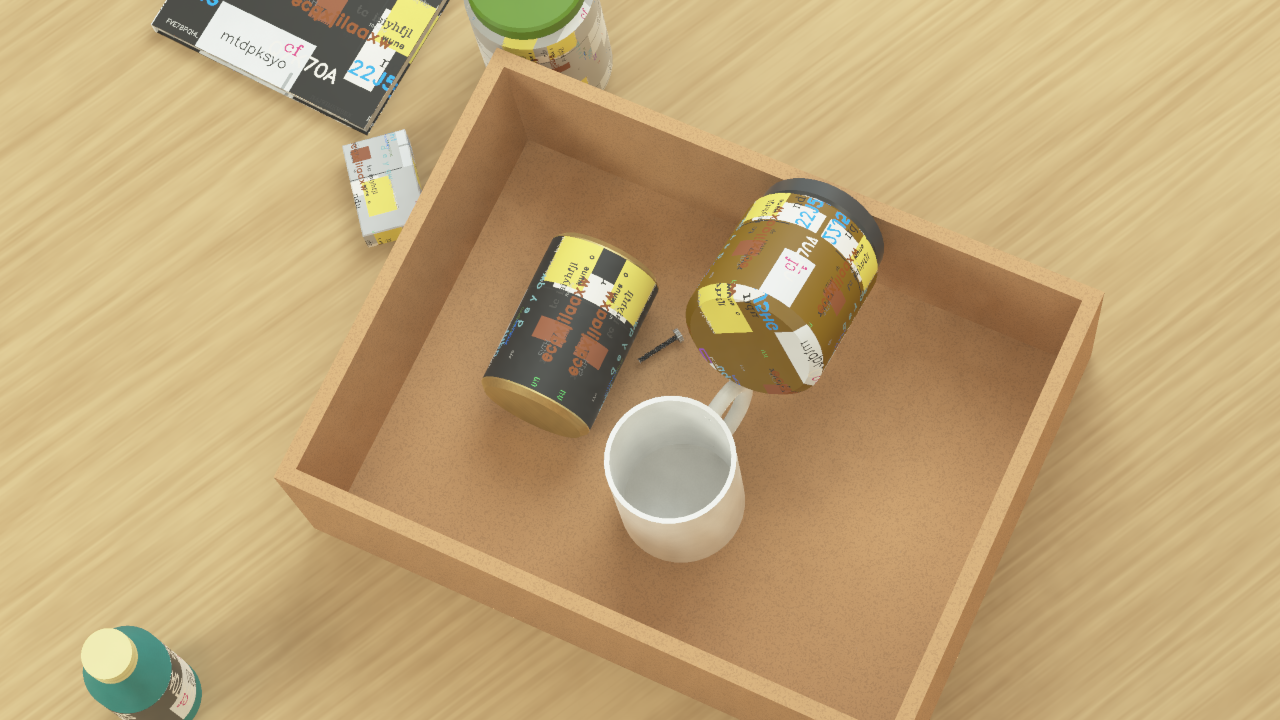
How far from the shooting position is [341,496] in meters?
1.63

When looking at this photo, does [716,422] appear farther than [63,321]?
No

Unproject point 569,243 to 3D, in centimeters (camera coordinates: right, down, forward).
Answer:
(-4.4, -7.2, 171.4)

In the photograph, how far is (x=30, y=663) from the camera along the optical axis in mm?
1737

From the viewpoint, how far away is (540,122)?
1769mm

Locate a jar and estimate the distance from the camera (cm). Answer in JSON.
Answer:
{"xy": [786, 286], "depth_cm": 159.1}

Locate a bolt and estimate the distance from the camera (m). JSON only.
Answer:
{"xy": [663, 345], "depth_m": 1.755}

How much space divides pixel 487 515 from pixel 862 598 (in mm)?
240

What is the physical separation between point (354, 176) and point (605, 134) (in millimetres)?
176

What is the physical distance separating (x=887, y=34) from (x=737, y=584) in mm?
382

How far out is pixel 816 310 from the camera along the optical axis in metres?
1.60

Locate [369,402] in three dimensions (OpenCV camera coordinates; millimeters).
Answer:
(-168, 26, 1717)

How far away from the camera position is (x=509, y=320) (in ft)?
5.83

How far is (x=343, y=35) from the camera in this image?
1.84 metres

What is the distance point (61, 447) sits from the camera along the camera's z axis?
177.9cm

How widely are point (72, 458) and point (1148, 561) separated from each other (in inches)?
26.84

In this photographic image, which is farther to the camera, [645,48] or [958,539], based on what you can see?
[645,48]

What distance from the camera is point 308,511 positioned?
169.5 cm
